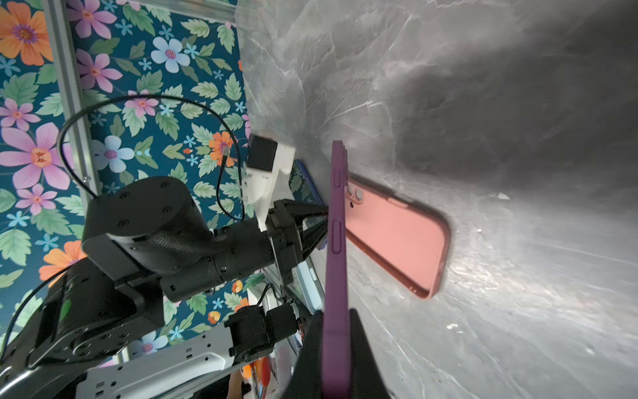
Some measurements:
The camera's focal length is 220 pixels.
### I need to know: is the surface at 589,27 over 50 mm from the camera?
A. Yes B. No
A. Yes

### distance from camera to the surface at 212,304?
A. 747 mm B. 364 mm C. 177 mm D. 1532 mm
A. 747 mm

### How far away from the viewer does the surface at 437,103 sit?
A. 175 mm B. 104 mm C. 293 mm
A. 175 mm

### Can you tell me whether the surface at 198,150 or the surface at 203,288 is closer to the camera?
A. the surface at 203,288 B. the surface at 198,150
A. the surface at 203,288

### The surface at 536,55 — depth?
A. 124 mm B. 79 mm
A. 124 mm

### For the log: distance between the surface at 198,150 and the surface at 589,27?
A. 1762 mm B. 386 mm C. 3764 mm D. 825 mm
D. 825 mm

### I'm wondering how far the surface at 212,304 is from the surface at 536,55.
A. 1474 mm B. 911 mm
B. 911 mm

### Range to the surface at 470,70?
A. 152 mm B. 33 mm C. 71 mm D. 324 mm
A. 152 mm

